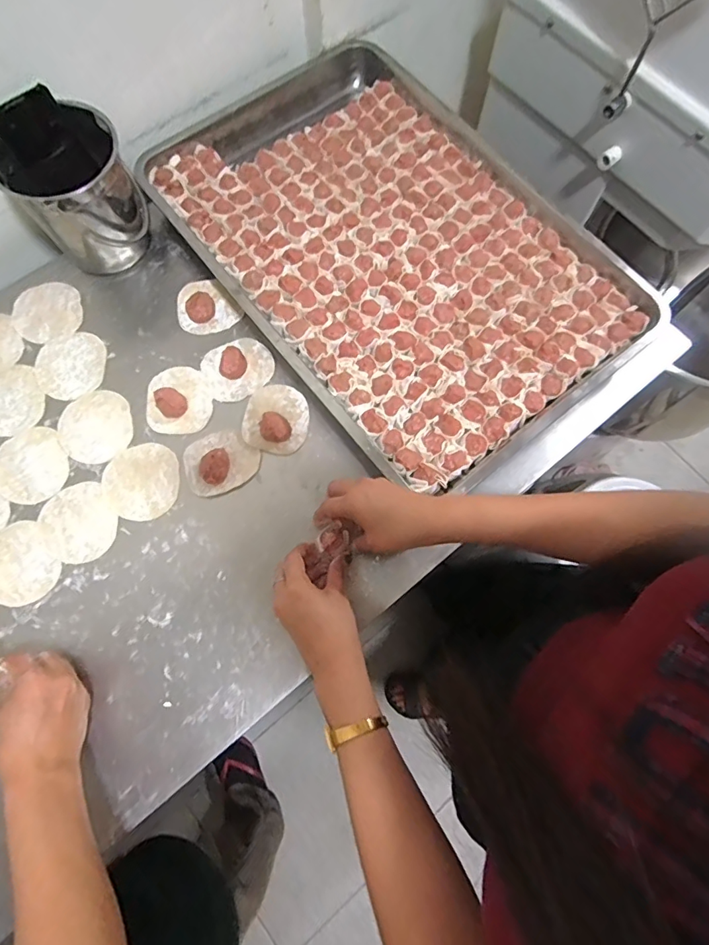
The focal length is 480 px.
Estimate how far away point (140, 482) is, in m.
0.539
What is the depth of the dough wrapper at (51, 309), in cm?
60.8
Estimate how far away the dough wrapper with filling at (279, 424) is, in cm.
55.9
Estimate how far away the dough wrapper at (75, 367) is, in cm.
58.4
